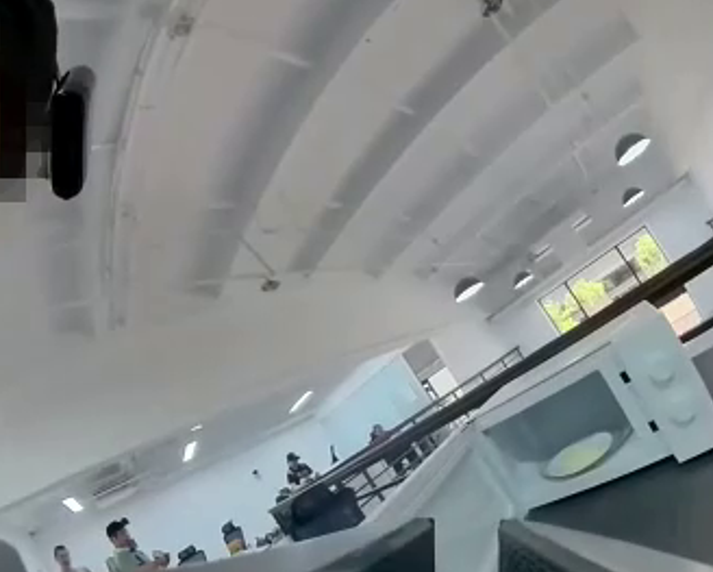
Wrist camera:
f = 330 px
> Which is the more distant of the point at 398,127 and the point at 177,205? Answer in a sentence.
Looking at the point at 398,127 and the point at 177,205, the one further back is the point at 398,127.
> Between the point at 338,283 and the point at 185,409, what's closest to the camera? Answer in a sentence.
Looking at the point at 338,283 and the point at 185,409, the camera sits closer to the point at 185,409.
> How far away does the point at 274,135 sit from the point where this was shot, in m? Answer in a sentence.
The z-distance from the camera to the point at 274,135 is 3.19 metres.
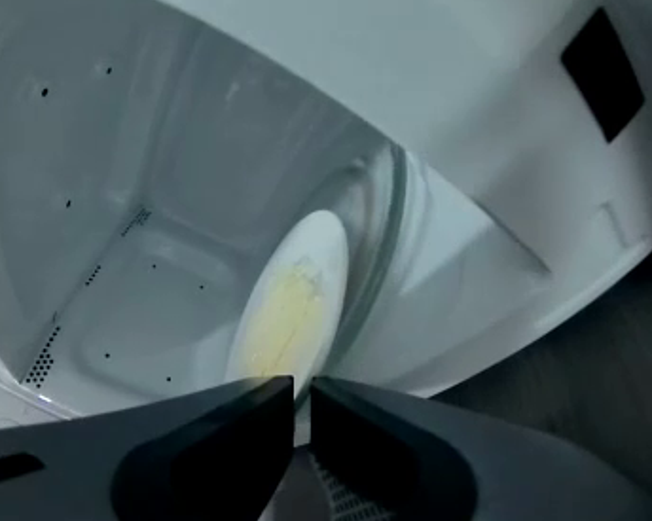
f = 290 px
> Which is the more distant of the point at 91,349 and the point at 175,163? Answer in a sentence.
Looking at the point at 91,349 and the point at 175,163, the one further back is the point at 175,163.
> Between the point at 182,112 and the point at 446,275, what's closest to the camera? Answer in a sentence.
Looking at the point at 182,112 and the point at 446,275, the camera sits closer to the point at 446,275.
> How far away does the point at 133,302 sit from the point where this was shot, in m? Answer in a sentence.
The z-distance from the camera to the point at 133,302 is 0.27 metres.
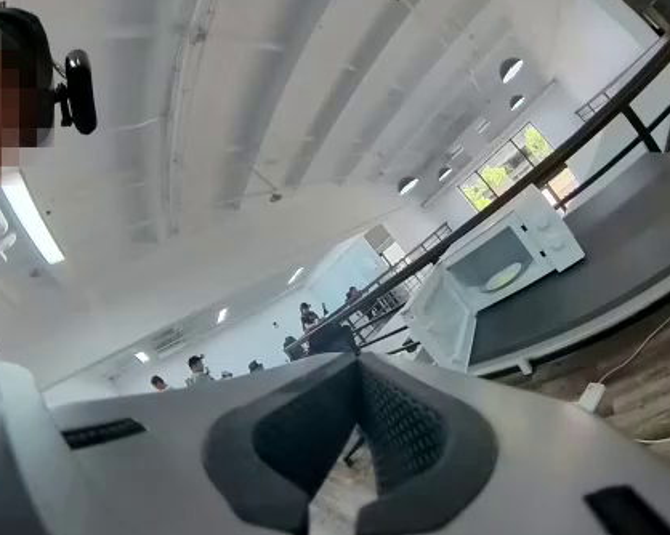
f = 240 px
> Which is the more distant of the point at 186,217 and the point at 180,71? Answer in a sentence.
Looking at the point at 186,217 and the point at 180,71, the one further back is the point at 186,217.
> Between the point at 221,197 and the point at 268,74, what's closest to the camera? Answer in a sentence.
Looking at the point at 221,197 and the point at 268,74, the camera sits closer to the point at 268,74.
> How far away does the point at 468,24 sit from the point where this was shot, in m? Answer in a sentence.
The z-distance from the camera to the point at 468,24 is 2.65 metres.
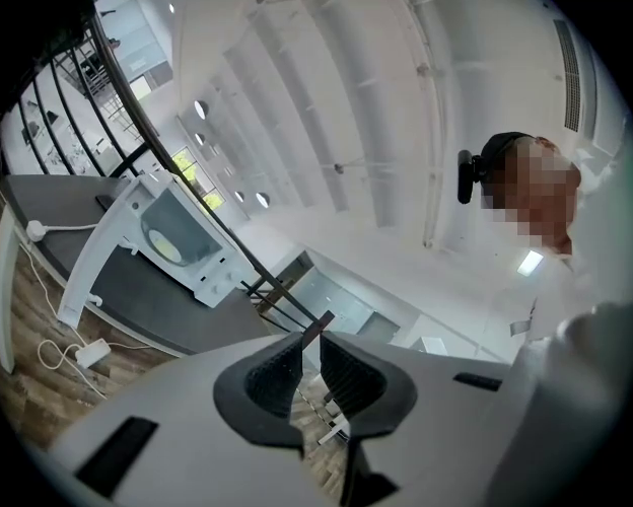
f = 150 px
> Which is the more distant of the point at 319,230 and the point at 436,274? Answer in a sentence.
Looking at the point at 319,230 and the point at 436,274, the one further back is the point at 319,230.
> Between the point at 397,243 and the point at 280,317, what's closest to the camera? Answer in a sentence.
Looking at the point at 397,243 and the point at 280,317, the camera sits closer to the point at 397,243.
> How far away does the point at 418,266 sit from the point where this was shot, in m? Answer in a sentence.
The z-distance from the camera to the point at 418,266 is 2.61 metres.
